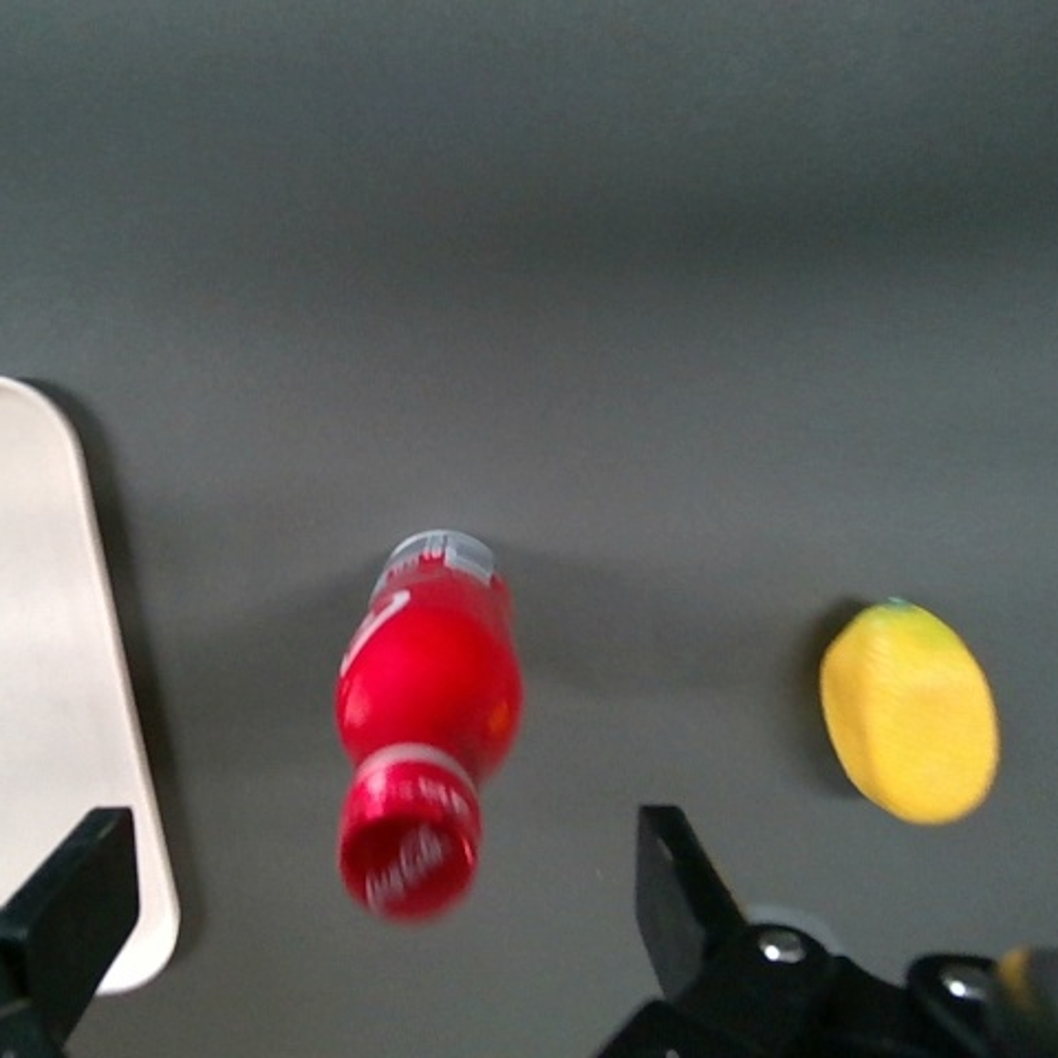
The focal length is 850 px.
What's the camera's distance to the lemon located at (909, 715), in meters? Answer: Approximately 0.291 m.
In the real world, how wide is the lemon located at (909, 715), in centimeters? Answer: Approximately 5.7 cm.
